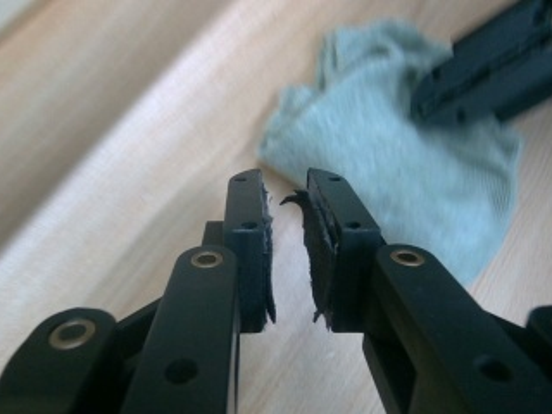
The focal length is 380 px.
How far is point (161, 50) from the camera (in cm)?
12.9
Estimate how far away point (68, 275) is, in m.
0.11
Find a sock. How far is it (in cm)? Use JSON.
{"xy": [401, 173], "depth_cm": 10.7}
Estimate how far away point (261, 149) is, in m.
0.13
